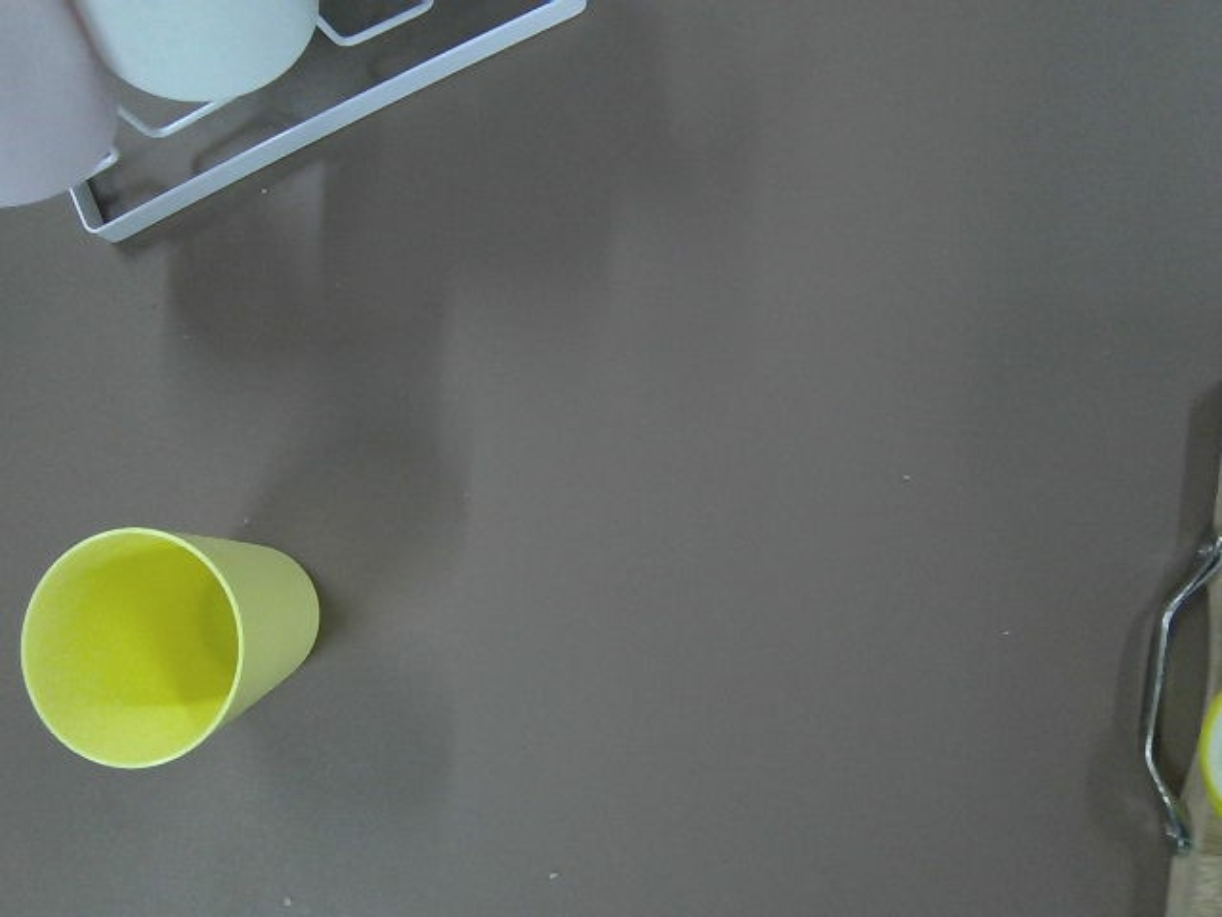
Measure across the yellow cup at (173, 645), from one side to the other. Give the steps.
Physical size: about 7.5 cm
Edge pixels: (92, 537), (230, 721)
Size in the image = sqrt((230 - 92)^2 + (721 - 537)^2) = 230 px
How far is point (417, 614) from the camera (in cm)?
35.8
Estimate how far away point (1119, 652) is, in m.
0.332
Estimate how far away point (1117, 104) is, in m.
0.341
